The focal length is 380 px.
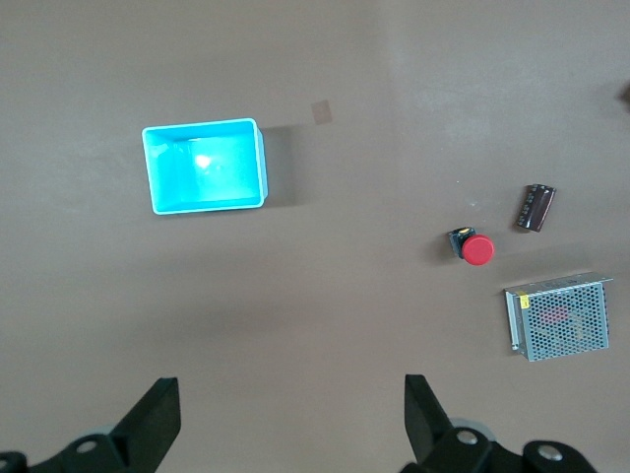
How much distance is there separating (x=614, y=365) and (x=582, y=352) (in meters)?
0.052

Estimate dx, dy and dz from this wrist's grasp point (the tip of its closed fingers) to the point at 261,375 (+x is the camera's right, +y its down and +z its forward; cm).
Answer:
(-7.8, 14.7, 42.6)

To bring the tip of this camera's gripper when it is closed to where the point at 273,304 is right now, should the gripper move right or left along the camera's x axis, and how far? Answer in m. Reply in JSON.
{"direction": "left", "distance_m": 0.057}

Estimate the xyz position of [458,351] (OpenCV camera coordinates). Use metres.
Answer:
(0.209, 0.165, 0.568)

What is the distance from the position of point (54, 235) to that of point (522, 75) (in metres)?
0.702

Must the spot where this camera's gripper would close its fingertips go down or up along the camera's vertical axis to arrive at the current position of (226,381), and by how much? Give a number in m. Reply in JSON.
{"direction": "down", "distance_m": 0.158}

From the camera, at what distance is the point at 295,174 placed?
538 mm

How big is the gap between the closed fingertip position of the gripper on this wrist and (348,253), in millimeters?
394

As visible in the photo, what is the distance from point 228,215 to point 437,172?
301 millimetres

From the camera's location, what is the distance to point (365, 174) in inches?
20.99

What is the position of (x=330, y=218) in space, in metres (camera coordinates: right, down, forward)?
(0.017, -0.032, 0.545)

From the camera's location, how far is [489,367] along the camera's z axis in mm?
569

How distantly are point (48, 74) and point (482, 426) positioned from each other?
82.1 centimetres

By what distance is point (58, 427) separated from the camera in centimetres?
62.5

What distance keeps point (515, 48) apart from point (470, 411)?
52.2 centimetres

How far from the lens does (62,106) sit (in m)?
0.537

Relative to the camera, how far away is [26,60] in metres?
0.529

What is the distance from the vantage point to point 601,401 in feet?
1.868

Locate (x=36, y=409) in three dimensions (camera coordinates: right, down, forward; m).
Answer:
(-0.461, 0.276, 0.621)

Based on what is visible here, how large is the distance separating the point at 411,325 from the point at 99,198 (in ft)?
1.630

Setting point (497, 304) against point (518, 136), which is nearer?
point (518, 136)

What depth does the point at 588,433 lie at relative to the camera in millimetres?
579

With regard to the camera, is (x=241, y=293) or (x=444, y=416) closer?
(x=444, y=416)

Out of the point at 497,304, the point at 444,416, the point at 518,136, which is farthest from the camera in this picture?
the point at 497,304

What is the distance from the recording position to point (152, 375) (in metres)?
0.600

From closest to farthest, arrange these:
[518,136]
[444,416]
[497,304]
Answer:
[444,416], [518,136], [497,304]

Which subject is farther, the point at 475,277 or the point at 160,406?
the point at 475,277
